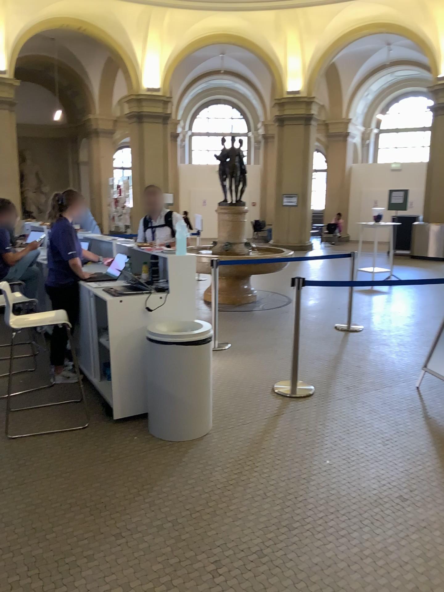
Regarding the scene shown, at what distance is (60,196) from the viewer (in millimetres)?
4047

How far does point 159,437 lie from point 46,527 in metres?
1.00

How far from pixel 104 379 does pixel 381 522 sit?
219 cm

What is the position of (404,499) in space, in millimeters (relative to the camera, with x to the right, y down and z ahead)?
(969, 1094, 2619)

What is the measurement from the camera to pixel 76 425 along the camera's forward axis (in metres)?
3.44

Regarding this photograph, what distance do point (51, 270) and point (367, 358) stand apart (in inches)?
121

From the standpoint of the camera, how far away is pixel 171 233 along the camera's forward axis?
15.8 ft

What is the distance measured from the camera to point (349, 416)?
3.62 m

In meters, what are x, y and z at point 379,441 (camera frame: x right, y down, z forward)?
(1.03, 0.97, 3.24)

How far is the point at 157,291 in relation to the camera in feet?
11.9

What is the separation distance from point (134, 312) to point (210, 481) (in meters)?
1.28

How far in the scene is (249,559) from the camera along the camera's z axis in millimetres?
2176

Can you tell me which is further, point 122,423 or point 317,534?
point 122,423

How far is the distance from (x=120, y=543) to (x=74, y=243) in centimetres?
253

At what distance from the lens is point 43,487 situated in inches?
106

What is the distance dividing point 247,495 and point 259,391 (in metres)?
1.48

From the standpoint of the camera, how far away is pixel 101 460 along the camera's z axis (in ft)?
9.78

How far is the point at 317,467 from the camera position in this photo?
9.61ft

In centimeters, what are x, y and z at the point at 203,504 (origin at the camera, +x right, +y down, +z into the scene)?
(-10, 109, 256)
